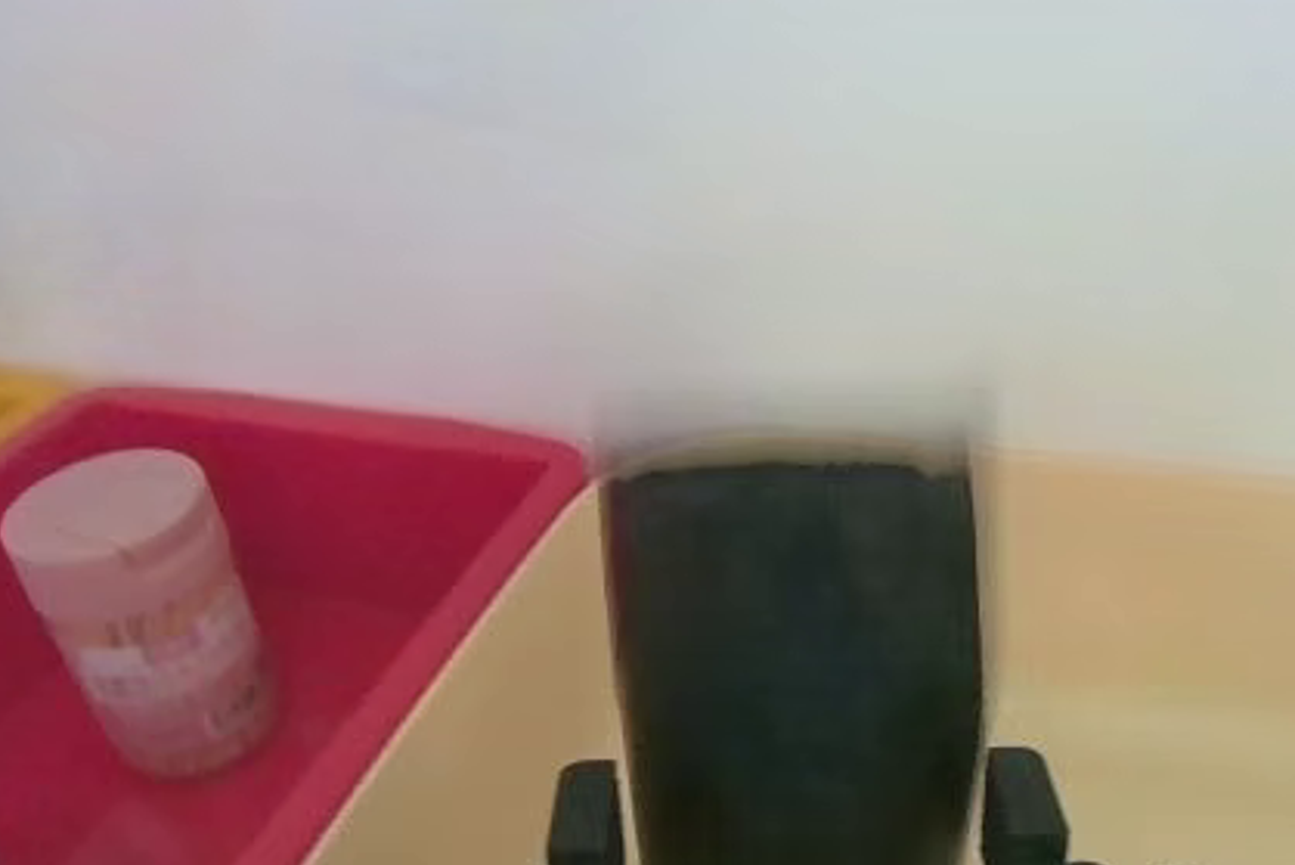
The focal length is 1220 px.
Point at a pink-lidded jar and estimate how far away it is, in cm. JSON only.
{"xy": [119, 550], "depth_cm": 29.6}
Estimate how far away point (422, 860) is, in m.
0.251
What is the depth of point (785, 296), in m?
0.317
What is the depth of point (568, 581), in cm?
30.7
